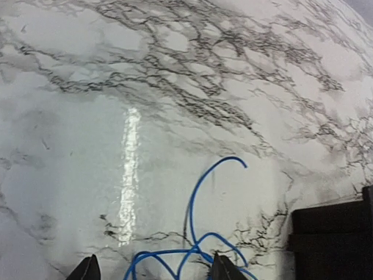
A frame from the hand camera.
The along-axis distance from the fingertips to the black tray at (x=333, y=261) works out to 19 millimetres.
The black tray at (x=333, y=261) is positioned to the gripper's right.
